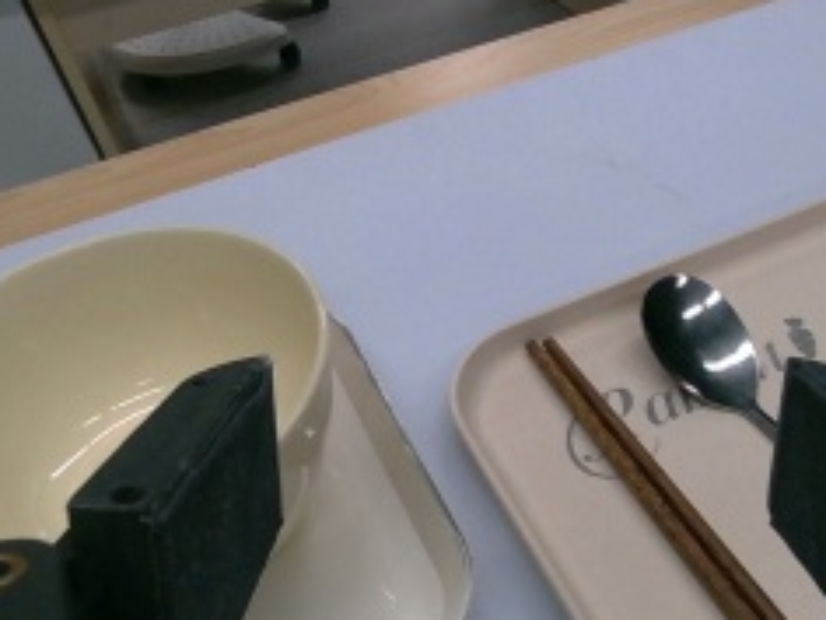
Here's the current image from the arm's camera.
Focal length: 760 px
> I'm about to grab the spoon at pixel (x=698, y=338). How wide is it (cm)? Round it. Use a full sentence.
For the spoon at pixel (x=698, y=338), the width is 3 cm.
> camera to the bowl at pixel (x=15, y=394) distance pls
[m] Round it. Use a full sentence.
Measured from the camera, the bowl at pixel (x=15, y=394) is 0.23 m away.
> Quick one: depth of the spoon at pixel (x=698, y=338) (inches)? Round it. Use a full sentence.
The depth of the spoon at pixel (x=698, y=338) is 10 in.
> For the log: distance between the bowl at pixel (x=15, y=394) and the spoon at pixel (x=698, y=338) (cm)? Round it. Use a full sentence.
The actual distance between the bowl at pixel (x=15, y=394) and the spoon at pixel (x=698, y=338) is close to 22 cm.
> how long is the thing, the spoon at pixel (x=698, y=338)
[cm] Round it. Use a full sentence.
The span of the spoon at pixel (x=698, y=338) along its longest direction is 6 cm.
